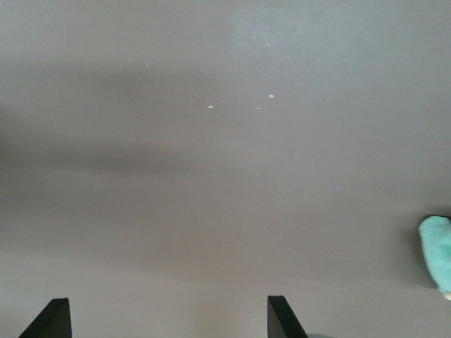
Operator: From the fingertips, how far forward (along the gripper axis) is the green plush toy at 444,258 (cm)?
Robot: roughly 26.1 cm
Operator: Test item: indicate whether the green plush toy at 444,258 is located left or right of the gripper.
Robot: right
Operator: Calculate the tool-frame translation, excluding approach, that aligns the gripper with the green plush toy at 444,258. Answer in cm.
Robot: 34.6 cm to the right; 7.2 cm down
